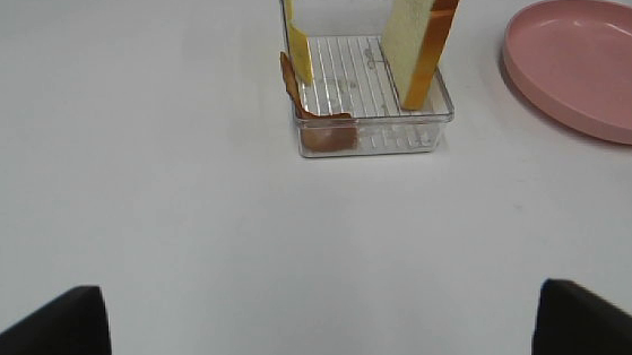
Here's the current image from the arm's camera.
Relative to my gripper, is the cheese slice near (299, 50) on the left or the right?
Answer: With the gripper as reference, the cheese slice near (299, 50) sits to the left.
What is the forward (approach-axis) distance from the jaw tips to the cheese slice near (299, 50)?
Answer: For the fingertips to be even with the cheese slice near (299, 50), the arm must advance 45.0cm.
